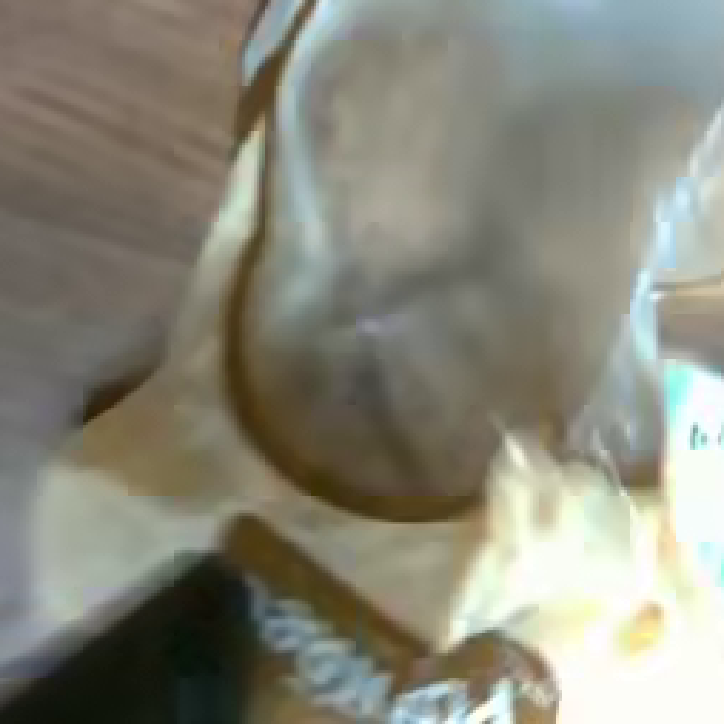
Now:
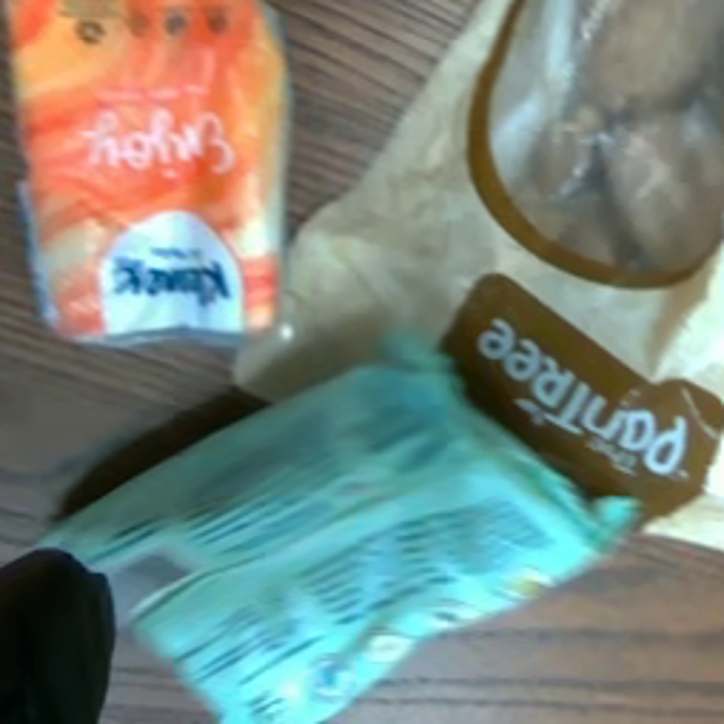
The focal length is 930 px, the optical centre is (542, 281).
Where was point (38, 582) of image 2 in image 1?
on the gripper
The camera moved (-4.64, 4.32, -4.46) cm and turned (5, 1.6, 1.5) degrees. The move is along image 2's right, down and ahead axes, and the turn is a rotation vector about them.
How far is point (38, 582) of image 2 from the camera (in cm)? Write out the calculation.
Match in image 1: it moves with the camera, so can't triangulate
Depth ≈ 8.7 cm
